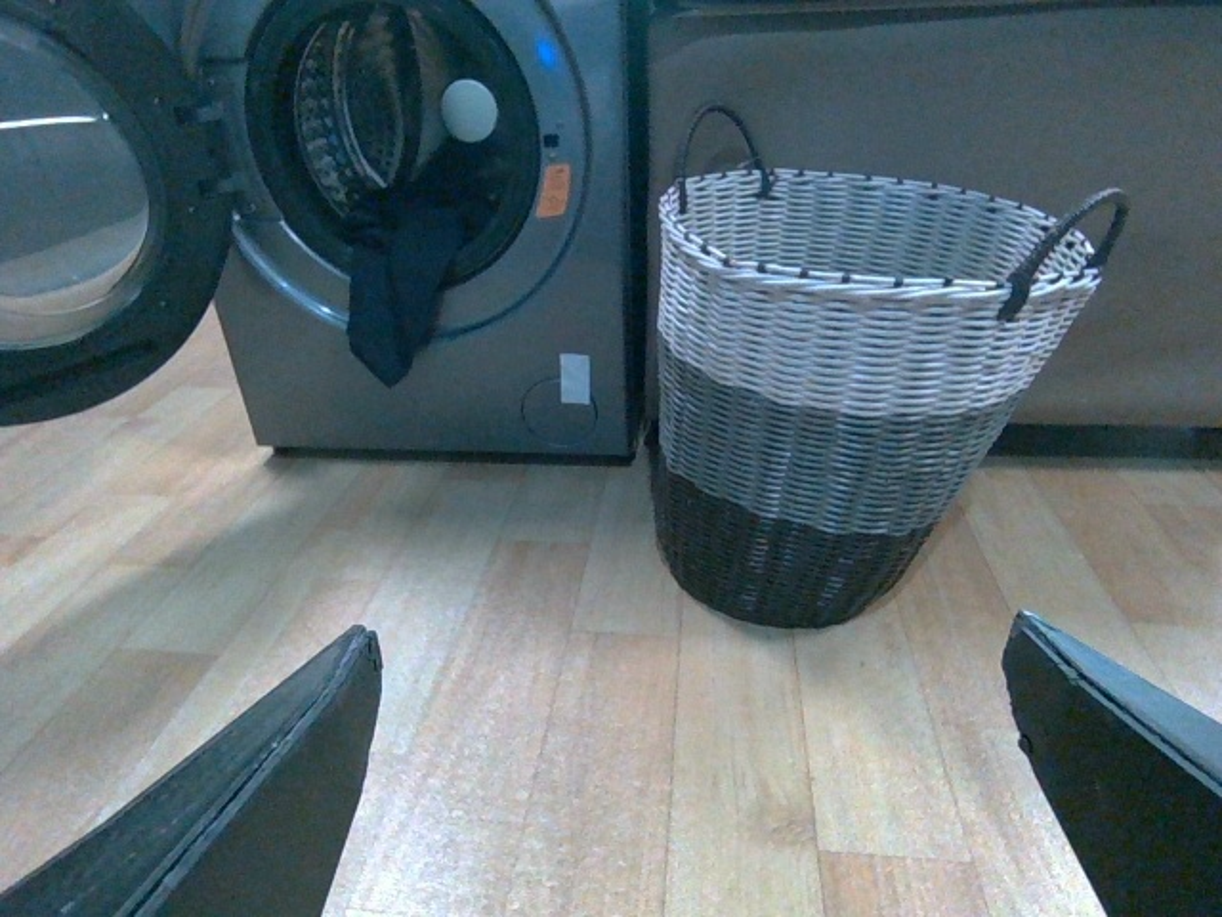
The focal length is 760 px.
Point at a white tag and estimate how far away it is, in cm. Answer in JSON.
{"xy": [575, 363], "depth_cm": 107.5}
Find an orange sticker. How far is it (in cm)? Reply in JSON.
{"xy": [558, 180], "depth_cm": 93.5}
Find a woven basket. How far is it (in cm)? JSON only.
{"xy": [860, 325], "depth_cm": 65.5}
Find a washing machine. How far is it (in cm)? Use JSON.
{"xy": [197, 148], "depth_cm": 90.6}
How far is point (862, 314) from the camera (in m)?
0.649
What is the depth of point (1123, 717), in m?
0.079
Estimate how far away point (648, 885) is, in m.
0.624
